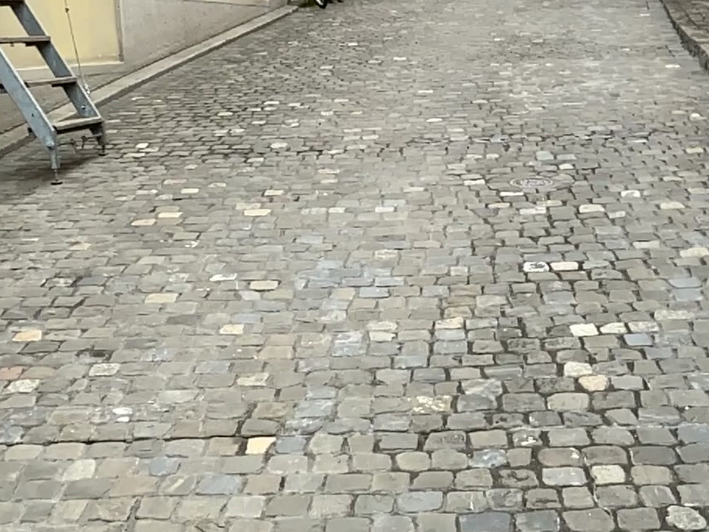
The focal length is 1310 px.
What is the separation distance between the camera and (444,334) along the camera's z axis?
3925 millimetres

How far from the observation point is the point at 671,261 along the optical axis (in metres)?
4.47

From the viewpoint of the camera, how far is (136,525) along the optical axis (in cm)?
292

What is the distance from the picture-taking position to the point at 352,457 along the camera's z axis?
10.4 ft

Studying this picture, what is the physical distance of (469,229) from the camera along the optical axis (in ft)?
16.1

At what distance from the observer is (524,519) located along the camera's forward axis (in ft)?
9.40

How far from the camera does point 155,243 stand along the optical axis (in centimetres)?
499

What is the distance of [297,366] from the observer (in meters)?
3.76

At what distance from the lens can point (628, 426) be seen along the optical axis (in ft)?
10.7
